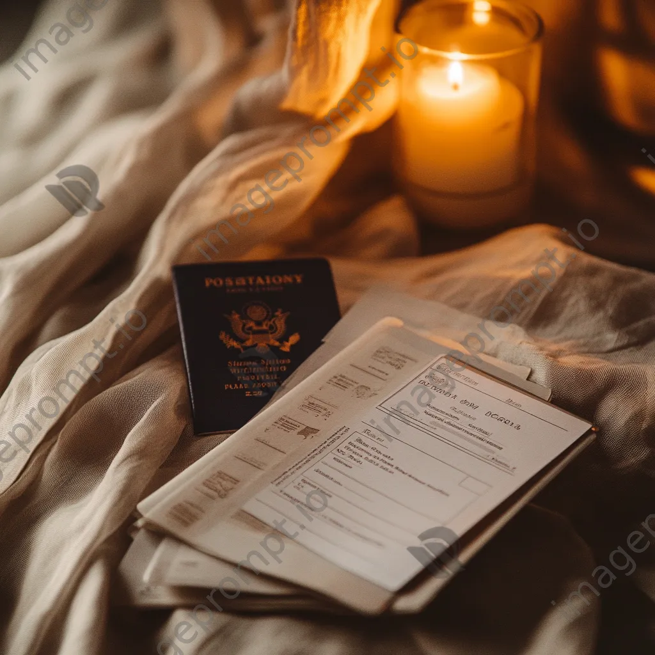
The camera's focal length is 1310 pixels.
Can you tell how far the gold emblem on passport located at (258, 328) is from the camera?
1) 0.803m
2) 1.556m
1) 0.803m
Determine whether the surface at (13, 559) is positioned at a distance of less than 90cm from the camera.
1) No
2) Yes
2) Yes
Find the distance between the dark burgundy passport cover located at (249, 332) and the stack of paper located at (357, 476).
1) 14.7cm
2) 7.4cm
1) 14.7cm
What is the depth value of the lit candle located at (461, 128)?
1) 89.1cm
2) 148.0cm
1) 89.1cm
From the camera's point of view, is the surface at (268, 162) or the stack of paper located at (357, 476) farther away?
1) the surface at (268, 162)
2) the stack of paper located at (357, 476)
1) the surface at (268, 162)
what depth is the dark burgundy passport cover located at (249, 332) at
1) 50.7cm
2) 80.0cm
2) 80.0cm
